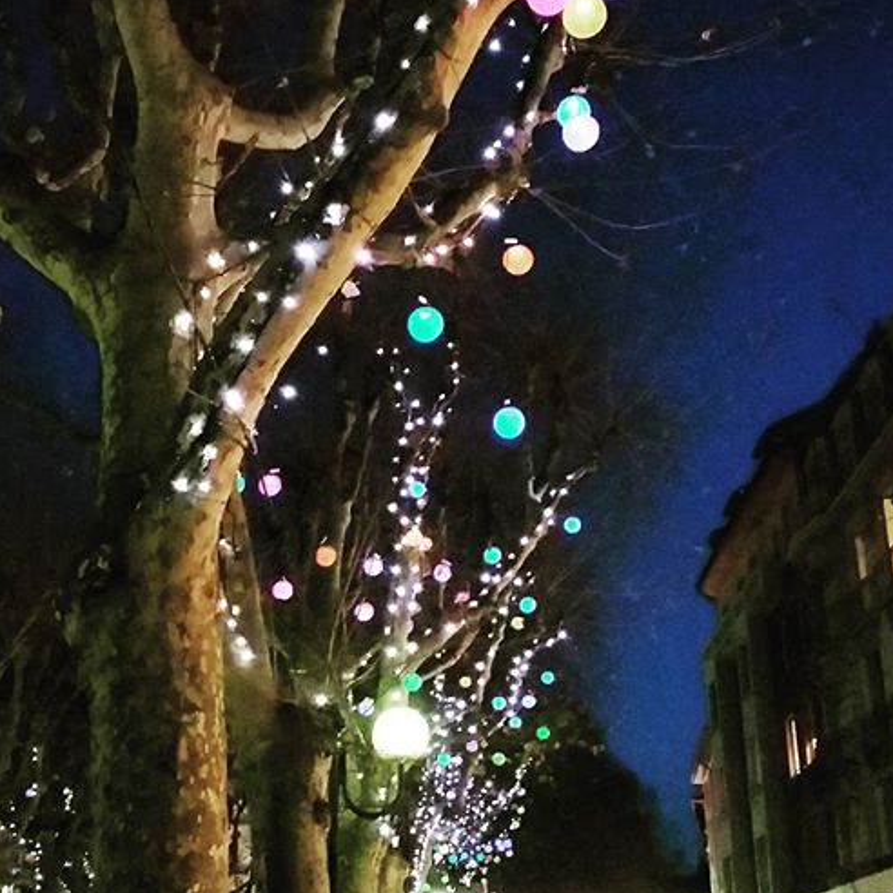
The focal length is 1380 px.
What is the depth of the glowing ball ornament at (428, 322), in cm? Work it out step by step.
Edges: (425, 304), (425, 345)
True size ≈ 31.6 cm
Apparent size = 345 - 304 = 41 px
Distance = focal length × true size / apparent size = 1380 × 31.6 / 41 = 1063.6 cm
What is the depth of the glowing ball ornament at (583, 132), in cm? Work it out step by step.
Edges: (561, 133), (600, 133)
True size ≈ 23.3 cm
Apparent size = 600 - 561 = 39 px
Distance = focal length × true size / apparent size = 1380 × 23.3 / 39 = 824.5 cm
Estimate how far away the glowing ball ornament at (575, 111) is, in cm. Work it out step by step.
Edges: (554, 116), (590, 102)
True size ≈ 24.0 cm
Apparent size = √((590 - 554)² + (116 - 102)²) = 39 px
Distance = focal length × true size / apparent size = 1380 × 24.0 / 39 = 849.2 cm
